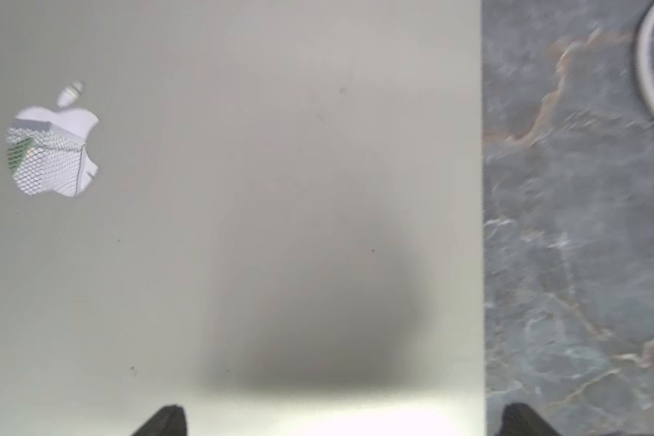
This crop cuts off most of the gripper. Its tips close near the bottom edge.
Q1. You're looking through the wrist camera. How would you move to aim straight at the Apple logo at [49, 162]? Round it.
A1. Aiming the tool tip at the Apple logo at [49, 162] without moving forward requires 10cm to the left and 5cm up.

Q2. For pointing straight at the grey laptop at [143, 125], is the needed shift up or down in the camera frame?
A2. As shown by the wrist cam, the gripper reaches the grey laptop at [143, 125] in aim by moving up.

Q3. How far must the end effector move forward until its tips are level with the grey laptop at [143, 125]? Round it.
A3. Along the tool axis, the grey laptop at [143, 125] sits beyond the tool tip by 7cm.

